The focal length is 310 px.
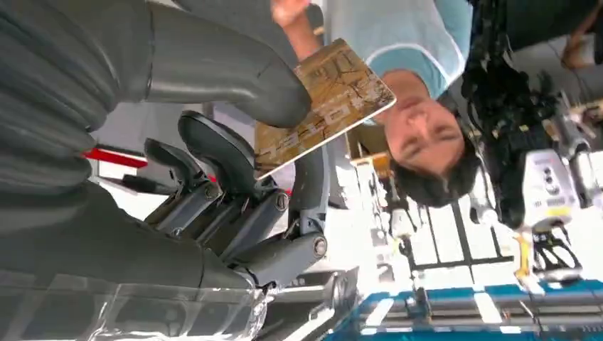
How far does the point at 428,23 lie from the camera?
28.91 inches

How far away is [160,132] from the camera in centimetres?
147.1
